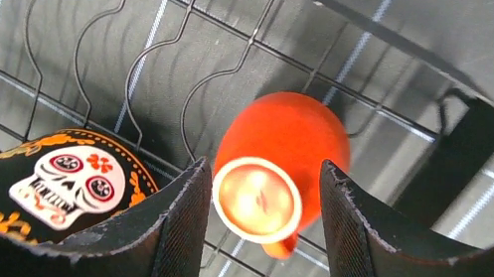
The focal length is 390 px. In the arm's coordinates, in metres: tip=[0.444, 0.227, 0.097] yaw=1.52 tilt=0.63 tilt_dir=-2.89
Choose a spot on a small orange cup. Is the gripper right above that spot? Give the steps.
Small orange cup: pixel (290, 135)
Spot straight below the gripper: (265, 165)
Error right in the image: about 0.008 m
Error up in the image: about 0.007 m
Image right, in the arm's axes = (cos(yaw), sin(yaw)) = (cos(1.52), sin(1.52)) = (0.051, 0.999)
Image up, in the arm's axes = (-sin(yaw), cos(yaw)) = (-0.999, 0.051)
Move = error right * image right + error up * image up = 0.008 * (0.051, 0.999) + 0.007 * (-0.999, 0.051) = (-0.007, 0.008) m
Goal = tip + move = (0.444, 0.227) + (-0.007, 0.008) = (0.437, 0.235) m
Distance to move = sqrt((-0.007)^2 + 0.008^2) = 0.011 m
Lined up (within 0.02 m)? 0.011 < 0.02, so yes
